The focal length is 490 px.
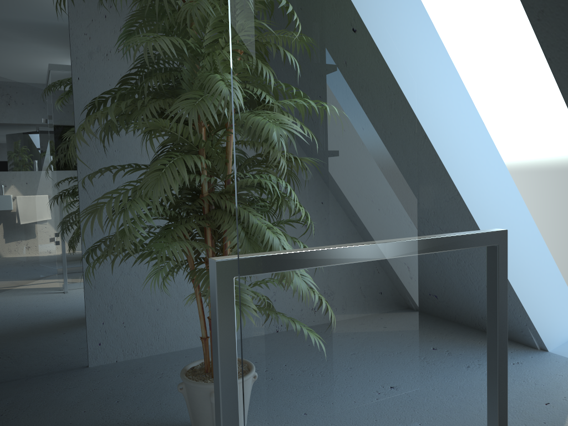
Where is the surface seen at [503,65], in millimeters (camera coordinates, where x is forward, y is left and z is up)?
(837, -374, 250)

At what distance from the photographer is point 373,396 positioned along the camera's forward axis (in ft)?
2.42

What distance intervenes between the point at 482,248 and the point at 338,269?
29 centimetres

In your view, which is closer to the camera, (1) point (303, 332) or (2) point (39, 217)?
(1) point (303, 332)

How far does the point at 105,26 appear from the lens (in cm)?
262

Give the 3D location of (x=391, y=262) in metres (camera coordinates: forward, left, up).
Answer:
(0.74, -0.16, -0.08)

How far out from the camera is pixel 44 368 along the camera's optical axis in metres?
2.57

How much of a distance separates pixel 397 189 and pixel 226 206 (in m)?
1.13

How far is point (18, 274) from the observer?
2499 millimetres

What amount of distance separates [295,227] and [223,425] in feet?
1.08

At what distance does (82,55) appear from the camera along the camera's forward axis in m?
2.58

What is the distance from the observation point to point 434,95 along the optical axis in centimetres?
77

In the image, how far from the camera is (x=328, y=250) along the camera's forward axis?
2.26 feet

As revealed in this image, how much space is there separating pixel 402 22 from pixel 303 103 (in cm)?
22

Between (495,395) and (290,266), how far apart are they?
1.58 ft

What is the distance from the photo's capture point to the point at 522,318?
0.89 m

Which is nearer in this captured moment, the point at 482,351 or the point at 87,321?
the point at 482,351

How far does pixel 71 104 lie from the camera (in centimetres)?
258

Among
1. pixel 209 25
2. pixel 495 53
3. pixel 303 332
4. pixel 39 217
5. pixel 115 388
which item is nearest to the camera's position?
pixel 303 332

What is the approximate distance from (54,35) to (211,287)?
232cm

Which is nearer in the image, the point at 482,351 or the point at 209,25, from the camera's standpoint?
the point at 482,351

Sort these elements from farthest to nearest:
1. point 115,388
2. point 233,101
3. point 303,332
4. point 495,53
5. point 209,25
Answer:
point 115,388, point 209,25, point 495,53, point 303,332, point 233,101

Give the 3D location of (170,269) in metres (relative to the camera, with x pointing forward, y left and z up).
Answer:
(1.95, 0.45, -0.22)
